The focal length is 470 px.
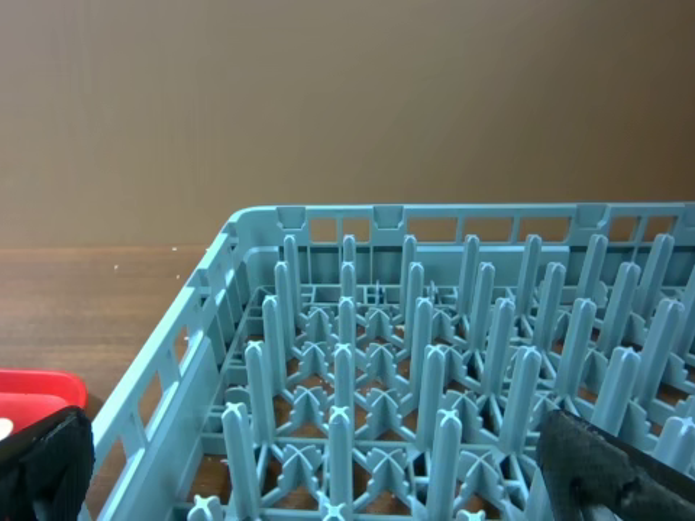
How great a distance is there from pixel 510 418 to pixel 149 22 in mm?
540

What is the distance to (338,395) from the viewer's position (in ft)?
0.942

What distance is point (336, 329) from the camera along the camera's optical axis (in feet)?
1.370

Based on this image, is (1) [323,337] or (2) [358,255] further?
(2) [358,255]

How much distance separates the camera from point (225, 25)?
52.0cm

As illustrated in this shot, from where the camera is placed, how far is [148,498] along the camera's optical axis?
23.7cm

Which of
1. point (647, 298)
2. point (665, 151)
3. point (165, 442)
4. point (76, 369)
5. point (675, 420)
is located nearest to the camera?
point (675, 420)

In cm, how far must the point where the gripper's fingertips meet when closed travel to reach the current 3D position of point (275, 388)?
26.7

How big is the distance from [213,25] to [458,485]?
1.684ft

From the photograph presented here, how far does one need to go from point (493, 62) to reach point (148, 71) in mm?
399

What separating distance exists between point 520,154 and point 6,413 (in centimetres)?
58.5

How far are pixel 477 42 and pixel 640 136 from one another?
0.228 metres

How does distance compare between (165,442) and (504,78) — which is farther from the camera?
(504,78)

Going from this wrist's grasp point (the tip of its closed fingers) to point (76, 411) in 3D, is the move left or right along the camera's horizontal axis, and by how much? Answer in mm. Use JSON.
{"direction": "left", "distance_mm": 46}

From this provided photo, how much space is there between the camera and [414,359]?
0.342 metres

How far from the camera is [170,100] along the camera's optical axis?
0.555 meters

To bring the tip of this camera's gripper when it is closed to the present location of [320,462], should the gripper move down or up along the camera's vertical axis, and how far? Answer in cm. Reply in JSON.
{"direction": "down", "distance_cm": 8.8}

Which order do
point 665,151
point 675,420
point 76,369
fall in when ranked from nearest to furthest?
point 675,420
point 76,369
point 665,151

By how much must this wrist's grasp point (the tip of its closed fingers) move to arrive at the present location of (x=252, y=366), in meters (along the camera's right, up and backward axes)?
(-0.050, -0.029, -0.183)

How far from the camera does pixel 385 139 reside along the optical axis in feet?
1.886

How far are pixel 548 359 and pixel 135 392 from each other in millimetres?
308

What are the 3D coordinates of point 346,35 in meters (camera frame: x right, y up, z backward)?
(-0.001, 0.252, -0.524)

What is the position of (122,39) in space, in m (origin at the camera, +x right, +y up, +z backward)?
(-0.262, 0.257, -0.525)

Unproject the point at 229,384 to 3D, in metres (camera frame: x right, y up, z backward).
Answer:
(-0.094, -0.098, -0.367)

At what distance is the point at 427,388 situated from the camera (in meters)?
0.290

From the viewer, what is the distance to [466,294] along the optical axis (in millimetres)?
446
